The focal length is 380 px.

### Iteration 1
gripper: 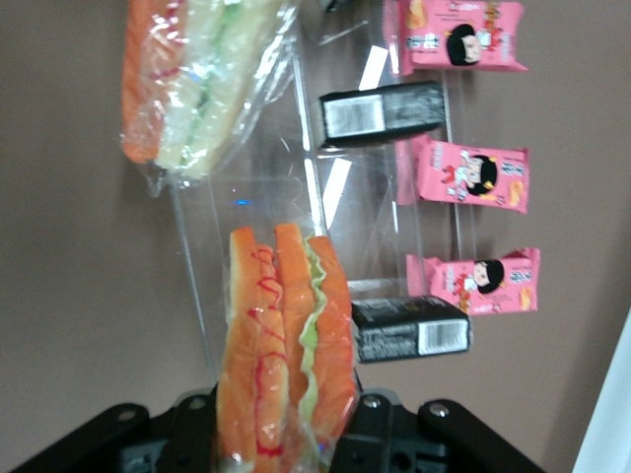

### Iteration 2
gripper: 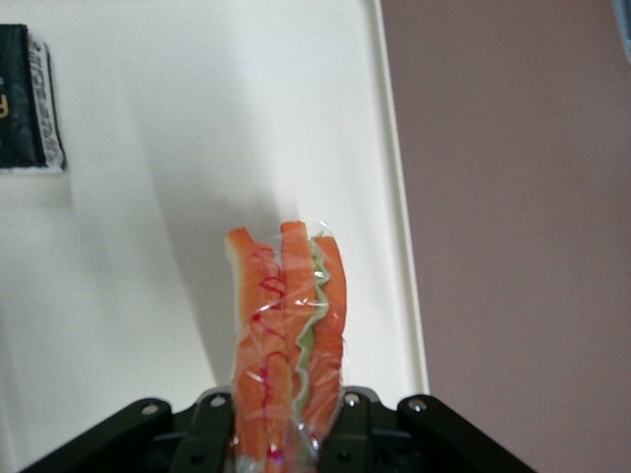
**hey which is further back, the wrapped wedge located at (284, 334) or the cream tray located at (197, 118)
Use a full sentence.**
Out of the wrapped wedge located at (284, 334) and the cream tray located at (197, 118), the one further from the camera is the cream tray.

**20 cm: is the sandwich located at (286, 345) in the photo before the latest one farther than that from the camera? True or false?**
False

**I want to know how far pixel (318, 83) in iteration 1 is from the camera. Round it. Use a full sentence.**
Along the camera's viewing axis, pixel (318, 83) in iteration 1 is 34 cm out.

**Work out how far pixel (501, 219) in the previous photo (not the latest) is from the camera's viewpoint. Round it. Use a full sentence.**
Pixel (501, 219) in the previous photo (not the latest) is at a depth of 40 cm.

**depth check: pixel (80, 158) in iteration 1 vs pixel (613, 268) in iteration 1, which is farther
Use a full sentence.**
Measured from the camera, the farther of pixel (80, 158) in iteration 1 and pixel (613, 268) in iteration 1 is pixel (613, 268) in iteration 1.

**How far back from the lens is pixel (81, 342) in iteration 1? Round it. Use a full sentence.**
The camera is separated from pixel (81, 342) in iteration 1 by 33 cm.

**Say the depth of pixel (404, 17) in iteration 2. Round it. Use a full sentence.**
The picture puts pixel (404, 17) in iteration 2 at a depth of 25 cm.

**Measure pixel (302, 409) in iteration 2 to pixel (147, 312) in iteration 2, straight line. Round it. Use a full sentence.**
Measured in 3D, the distance from pixel (302, 409) in iteration 2 to pixel (147, 312) in iteration 2 is 16 cm.

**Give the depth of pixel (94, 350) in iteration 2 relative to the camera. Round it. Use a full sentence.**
Seen from the camera, pixel (94, 350) in iteration 2 lies at a depth of 23 cm.

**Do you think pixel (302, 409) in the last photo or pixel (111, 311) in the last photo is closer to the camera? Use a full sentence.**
Of pixel (302, 409) in the last photo and pixel (111, 311) in the last photo, the camera is closer to pixel (302, 409) in the last photo.

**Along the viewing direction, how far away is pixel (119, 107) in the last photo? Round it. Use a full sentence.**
By my estimate, pixel (119, 107) in the last photo is 22 cm from the camera.

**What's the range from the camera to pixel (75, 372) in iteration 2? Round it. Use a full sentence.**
Pixel (75, 372) in iteration 2 is at a depth of 23 cm.

